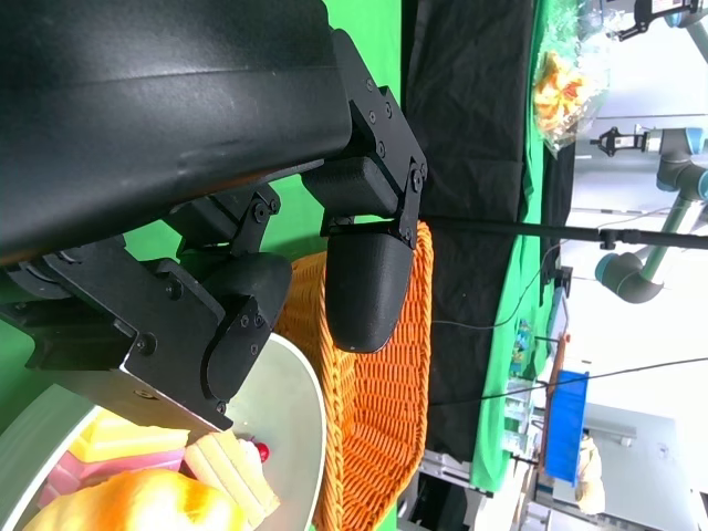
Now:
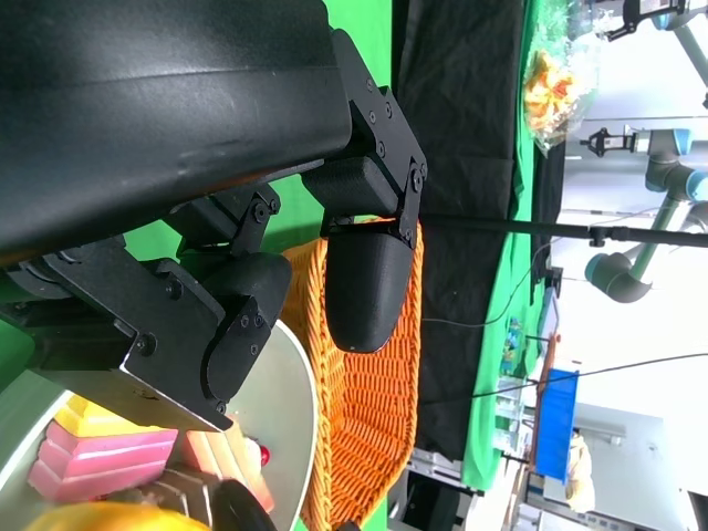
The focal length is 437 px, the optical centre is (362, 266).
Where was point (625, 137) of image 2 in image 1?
[636, 136]
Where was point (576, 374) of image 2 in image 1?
[587, 376]
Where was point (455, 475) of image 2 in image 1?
[464, 476]
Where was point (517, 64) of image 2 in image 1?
[526, 65]
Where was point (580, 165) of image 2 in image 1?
[590, 164]
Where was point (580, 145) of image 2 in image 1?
[590, 144]
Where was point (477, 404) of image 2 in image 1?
[486, 406]
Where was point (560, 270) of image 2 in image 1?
[569, 269]
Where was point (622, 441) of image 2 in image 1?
[632, 443]
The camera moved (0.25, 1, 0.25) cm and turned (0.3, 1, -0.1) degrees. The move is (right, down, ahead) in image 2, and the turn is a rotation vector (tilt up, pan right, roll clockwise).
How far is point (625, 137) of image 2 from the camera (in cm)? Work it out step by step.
Same point in image 1: (636, 136)
Lens distortion: small
Corrected for the turn = (636, 136) rotated by (-0.3, -1, 0.1) degrees = (625, 140)
Disparity in y = 140 - 137 = 3 px, too small to triangulate
Depth ≈ 126.2 cm
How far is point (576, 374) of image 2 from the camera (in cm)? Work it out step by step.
Same point in image 1: (587, 376)
Lens distortion: small
Corrected for the turn = (587, 376) rotated by (-0.3, -1, 0.1) degrees = (578, 378)
Disparity in y = 378 - 374 = 4 px, too small to triangulate
Depth ≈ 100.3 cm
